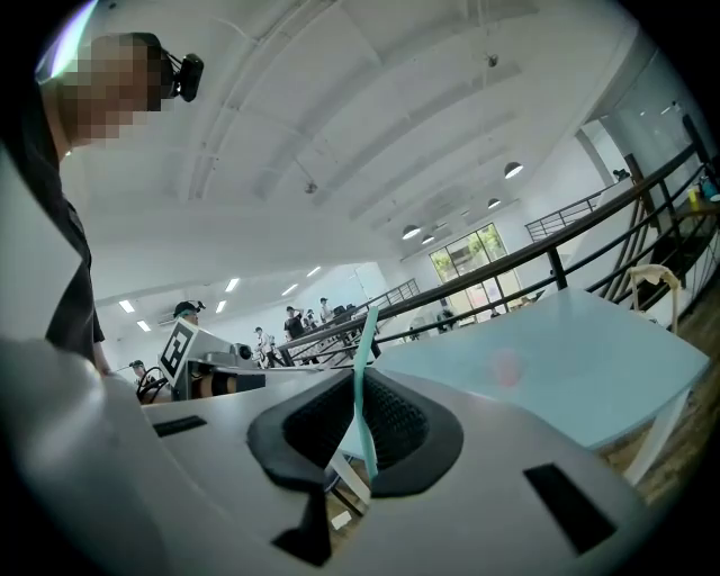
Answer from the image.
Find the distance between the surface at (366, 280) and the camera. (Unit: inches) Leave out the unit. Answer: 246.4
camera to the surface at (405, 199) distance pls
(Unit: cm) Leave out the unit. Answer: 513.2
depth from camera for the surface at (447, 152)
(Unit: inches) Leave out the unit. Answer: 134.2
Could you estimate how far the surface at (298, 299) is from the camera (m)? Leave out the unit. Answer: 6.595
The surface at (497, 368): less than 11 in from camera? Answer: No
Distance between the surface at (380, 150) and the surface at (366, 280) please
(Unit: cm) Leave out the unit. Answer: 420.6
